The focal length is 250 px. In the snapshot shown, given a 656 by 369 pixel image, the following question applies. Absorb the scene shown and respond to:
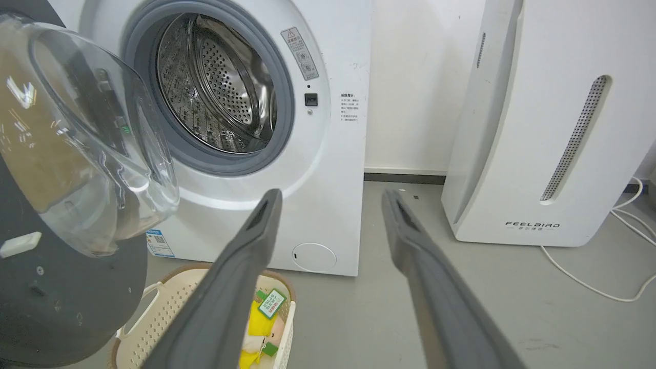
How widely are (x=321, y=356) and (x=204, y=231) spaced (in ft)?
1.31

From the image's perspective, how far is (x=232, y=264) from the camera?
2.96 inches

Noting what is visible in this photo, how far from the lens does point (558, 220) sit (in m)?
0.65

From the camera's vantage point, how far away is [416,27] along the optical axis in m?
0.75

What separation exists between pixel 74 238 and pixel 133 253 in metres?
0.08

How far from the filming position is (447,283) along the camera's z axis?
0.07m

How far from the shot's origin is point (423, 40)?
76.7 cm

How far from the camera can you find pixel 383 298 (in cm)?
63.0

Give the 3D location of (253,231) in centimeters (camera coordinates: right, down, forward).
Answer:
(-2.5, 1.7, 8.8)

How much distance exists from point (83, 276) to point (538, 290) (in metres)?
0.88

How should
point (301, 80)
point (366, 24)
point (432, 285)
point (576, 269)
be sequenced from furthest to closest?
point (576, 269) → point (301, 80) → point (366, 24) → point (432, 285)

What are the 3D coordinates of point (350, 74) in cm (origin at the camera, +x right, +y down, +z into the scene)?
(3.7, -16.5, 38.6)

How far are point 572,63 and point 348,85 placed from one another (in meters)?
0.44

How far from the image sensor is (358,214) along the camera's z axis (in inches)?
21.01

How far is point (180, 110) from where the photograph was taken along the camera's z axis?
0.59 metres

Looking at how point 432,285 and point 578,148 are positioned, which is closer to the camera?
point 432,285

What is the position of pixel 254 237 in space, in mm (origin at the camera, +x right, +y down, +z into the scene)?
(-24, 19, 85)

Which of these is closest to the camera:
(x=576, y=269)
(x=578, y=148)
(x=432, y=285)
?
(x=432, y=285)

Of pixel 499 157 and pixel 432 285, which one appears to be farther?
pixel 499 157

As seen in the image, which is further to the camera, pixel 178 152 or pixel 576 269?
pixel 576 269

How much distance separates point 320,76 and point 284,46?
2.82 inches

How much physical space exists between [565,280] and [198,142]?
3.277 ft

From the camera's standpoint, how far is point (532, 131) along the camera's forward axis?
532 millimetres
